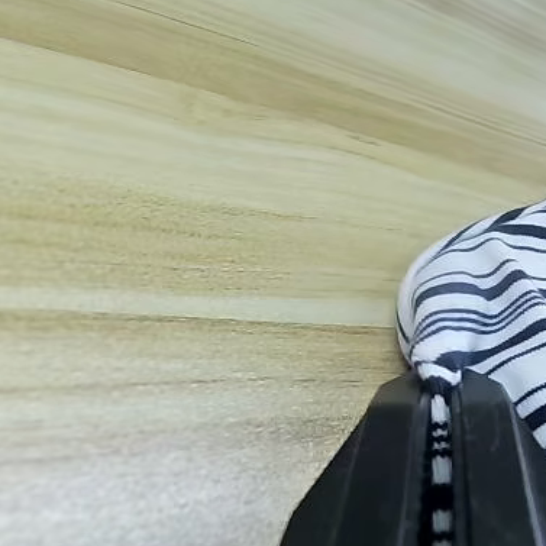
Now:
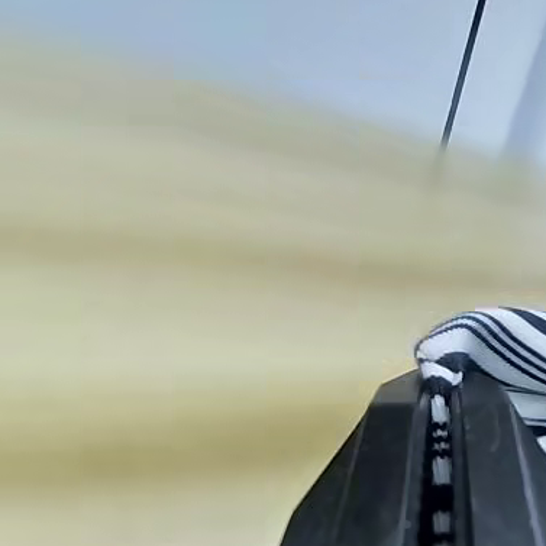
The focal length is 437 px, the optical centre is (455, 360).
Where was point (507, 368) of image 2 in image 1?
moved
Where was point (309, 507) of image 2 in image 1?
on the gripper
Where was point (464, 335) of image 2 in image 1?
moved
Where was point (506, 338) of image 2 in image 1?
moved
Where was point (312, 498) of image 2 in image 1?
on the gripper
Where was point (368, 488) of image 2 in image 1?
on the gripper
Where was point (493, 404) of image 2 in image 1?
on the gripper
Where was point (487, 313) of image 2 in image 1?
moved
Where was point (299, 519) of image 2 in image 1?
on the gripper
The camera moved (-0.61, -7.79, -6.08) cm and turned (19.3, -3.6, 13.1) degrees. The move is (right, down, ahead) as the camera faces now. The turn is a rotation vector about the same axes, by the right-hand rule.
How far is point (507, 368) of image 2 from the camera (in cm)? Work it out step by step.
In image 1: it moved, so can't triangulate
Depth ≈ 9.4 cm
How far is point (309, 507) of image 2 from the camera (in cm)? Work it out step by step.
In image 1: it moves with the camera, so can't triangulate
Depth ≈ 6.1 cm
